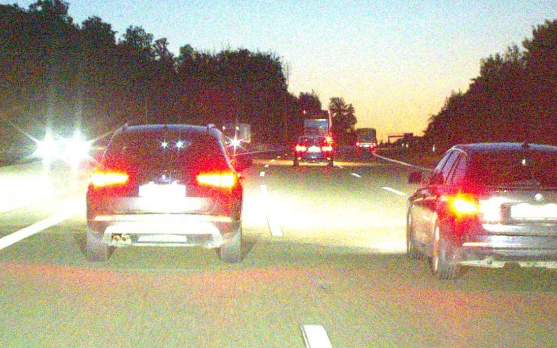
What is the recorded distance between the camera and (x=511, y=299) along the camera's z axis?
50.9ft

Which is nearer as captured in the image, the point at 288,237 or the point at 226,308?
the point at 226,308

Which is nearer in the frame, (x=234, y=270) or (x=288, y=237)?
(x=234, y=270)

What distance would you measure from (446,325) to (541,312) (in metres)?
1.34

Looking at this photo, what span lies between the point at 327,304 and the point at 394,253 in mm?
6367

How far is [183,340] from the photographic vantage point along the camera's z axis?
12288mm

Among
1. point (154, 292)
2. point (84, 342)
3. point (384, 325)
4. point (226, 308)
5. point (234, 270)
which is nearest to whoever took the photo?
point (84, 342)

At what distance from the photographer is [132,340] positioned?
12196 mm

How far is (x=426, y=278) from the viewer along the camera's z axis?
57.3ft

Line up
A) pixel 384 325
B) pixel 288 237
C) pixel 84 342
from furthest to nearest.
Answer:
pixel 288 237 > pixel 384 325 > pixel 84 342

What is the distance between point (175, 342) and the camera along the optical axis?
12299mm

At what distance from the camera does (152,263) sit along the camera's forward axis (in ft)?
62.8

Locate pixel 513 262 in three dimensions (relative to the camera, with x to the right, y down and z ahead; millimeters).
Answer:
(2080, 775, 15029)

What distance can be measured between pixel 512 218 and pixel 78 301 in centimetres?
393

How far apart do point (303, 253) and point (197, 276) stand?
342 cm

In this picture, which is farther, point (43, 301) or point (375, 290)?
point (375, 290)

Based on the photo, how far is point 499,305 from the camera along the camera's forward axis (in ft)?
49.1

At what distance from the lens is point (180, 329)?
42.6ft

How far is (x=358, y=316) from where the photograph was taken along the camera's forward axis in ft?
45.8

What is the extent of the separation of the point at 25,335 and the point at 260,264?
7.02 m

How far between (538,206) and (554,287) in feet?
6.70

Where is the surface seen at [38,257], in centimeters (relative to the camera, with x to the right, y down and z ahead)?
(-282, 97, 1974)

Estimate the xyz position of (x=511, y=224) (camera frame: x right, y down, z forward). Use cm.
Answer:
(208, 44, 1511)
